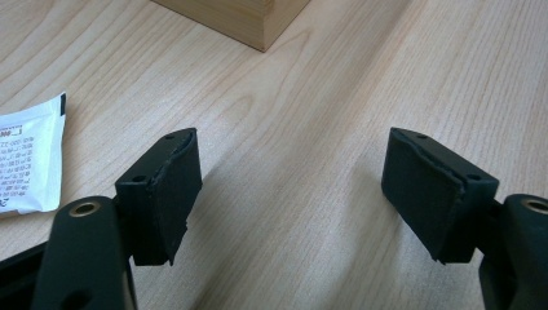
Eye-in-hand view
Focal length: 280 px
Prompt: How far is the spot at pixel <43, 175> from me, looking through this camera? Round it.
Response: approximately 4 inches

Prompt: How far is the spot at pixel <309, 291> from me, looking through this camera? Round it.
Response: approximately 4 inches

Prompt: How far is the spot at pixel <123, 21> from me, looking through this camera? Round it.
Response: approximately 6 inches

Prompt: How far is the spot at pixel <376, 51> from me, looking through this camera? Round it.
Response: approximately 5 inches

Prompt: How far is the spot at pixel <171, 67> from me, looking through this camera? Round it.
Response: approximately 5 inches

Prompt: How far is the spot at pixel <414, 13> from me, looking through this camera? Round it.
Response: approximately 6 inches

